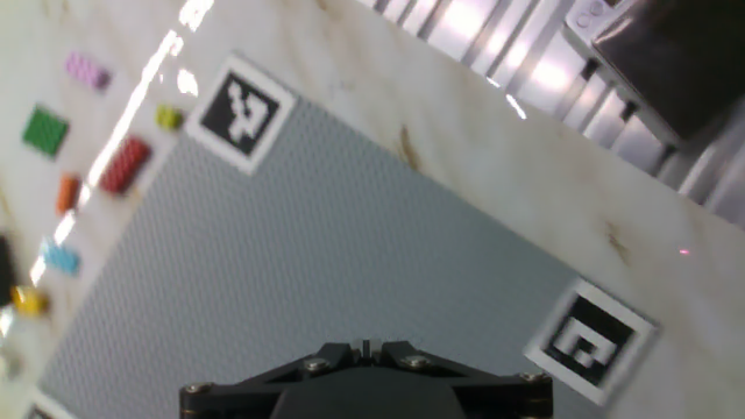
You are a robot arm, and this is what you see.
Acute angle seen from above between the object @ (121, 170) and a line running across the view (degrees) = 54
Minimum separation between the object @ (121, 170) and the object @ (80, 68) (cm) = 4.9
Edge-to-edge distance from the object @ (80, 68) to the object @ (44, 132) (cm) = 3.6
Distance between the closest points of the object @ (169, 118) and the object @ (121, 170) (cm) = 1.9
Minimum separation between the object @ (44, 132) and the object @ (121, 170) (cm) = 4.6
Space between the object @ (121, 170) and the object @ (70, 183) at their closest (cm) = 2.1
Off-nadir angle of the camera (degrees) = 6
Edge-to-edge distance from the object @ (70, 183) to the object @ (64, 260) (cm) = 2.2
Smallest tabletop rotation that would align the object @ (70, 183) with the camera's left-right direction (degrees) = 75
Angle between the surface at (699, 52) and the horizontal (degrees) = 1
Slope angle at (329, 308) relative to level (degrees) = 1
